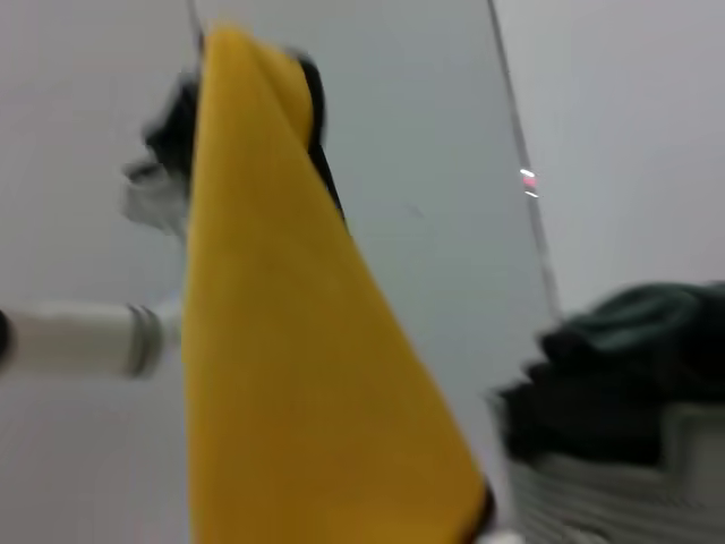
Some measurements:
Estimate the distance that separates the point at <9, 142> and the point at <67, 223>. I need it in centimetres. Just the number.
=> 10.7
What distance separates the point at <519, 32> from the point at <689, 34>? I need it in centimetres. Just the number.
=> 23.4
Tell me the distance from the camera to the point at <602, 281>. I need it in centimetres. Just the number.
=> 82.7
